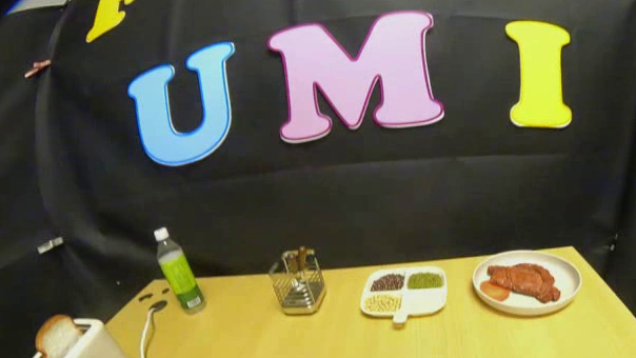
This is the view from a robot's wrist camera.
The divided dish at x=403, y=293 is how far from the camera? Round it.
~22 inches
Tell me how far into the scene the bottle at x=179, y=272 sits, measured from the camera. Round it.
~27 inches
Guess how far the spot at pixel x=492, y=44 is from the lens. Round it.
~26 inches
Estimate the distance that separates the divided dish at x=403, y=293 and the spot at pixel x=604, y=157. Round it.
~25 inches
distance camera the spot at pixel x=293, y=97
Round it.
~30 inches
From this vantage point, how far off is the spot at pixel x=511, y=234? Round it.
~28 inches
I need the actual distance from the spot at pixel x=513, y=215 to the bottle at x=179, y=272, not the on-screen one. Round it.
~31 inches
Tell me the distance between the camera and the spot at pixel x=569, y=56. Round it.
~24 inches
